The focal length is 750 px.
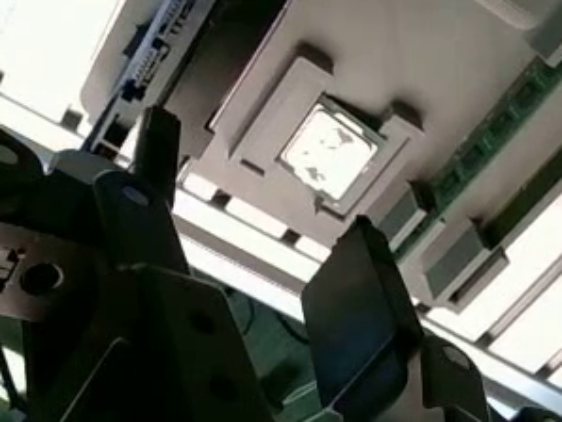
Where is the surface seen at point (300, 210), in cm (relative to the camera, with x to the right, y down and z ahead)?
(0.9, 0.0, 35.3)

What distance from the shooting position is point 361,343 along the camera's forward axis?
0.441 feet

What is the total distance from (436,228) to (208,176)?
10.4 centimetres

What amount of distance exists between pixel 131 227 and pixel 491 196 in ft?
0.884

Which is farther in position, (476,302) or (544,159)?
(476,302)

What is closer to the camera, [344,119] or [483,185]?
[344,119]

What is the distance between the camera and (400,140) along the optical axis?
1.080 feet

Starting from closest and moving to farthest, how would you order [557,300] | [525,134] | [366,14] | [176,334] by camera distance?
[176,334], [366,14], [525,134], [557,300]

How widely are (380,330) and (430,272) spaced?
0.790 ft

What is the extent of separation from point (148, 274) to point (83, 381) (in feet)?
0.052

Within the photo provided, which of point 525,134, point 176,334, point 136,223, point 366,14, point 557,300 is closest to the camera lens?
point 176,334

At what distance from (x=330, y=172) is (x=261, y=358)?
3.960 ft

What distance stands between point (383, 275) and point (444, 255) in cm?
22.9

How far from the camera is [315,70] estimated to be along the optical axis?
311mm

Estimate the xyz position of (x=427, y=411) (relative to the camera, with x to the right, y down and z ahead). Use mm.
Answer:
(20, 28, 106)

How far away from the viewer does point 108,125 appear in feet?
0.578

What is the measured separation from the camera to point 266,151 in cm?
33.1

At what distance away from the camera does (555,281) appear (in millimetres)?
384

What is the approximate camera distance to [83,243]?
0.108m

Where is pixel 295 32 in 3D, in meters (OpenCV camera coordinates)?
(0.005, -0.073, 0.313)

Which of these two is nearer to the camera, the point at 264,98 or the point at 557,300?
the point at 264,98

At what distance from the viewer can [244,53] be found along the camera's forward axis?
0.168 meters

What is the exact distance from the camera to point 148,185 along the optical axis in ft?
0.406
